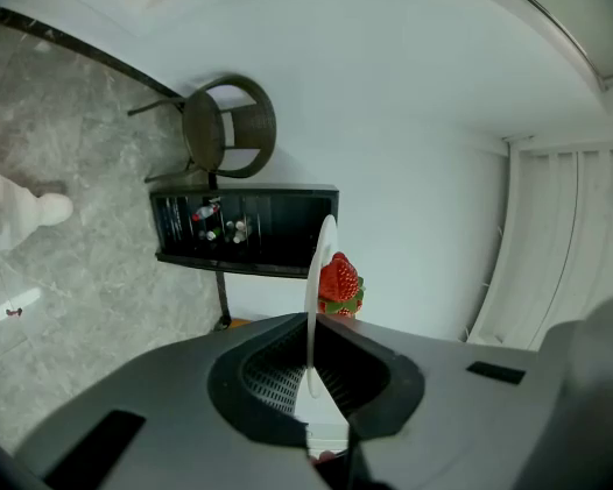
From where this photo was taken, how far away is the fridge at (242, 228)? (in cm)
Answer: 104.8 cm or so.
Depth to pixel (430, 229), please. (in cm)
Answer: About 129.0 cm.
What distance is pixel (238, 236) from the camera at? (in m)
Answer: About 1.021 m from the camera.
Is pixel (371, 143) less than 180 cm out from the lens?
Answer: yes
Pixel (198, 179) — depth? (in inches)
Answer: 48.5 in or so.
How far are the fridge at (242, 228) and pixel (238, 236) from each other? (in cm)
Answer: Estimated: 6.2 cm.
